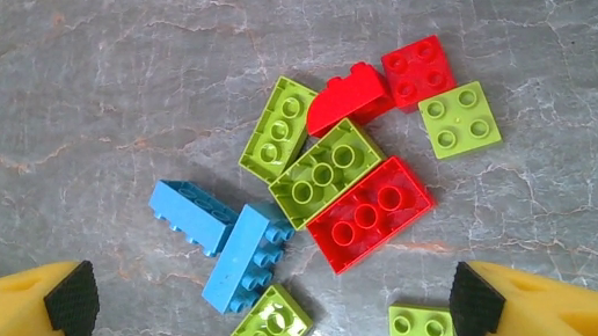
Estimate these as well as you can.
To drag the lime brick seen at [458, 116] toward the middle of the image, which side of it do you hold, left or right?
Left
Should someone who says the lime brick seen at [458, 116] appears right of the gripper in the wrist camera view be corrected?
No
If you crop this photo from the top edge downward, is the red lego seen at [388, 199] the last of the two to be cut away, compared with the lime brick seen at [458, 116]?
Yes
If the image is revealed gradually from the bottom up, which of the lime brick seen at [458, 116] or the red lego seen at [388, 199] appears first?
The red lego
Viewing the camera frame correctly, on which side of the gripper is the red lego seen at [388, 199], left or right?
Right
